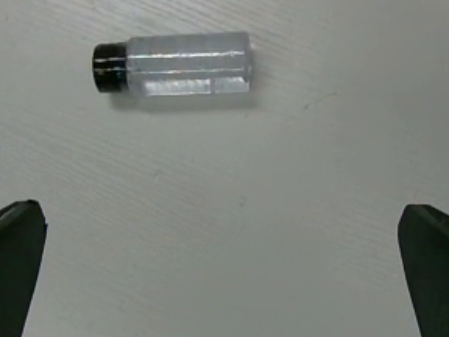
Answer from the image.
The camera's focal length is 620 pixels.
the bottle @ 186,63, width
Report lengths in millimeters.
Best guess: 33 mm.
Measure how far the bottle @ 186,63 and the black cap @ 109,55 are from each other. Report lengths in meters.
Estimated: 0.045 m.
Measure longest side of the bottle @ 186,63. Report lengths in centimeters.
Best guess, 9.1 cm.
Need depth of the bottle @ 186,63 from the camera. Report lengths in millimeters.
I'd say 345 mm.
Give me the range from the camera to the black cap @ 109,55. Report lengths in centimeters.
That's 35.0 cm.
